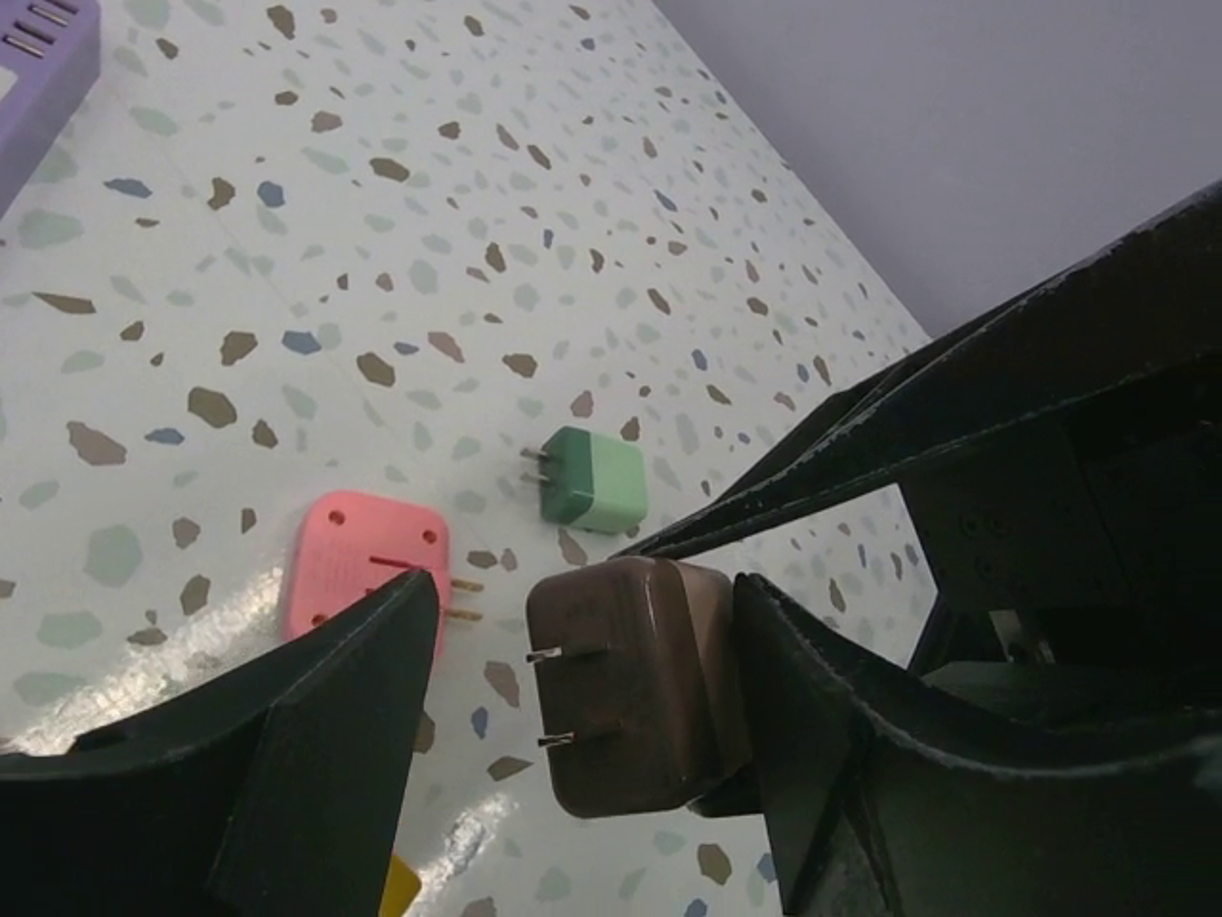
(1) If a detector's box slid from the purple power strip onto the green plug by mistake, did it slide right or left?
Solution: right
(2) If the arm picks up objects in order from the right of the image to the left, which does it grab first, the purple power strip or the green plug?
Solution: the green plug
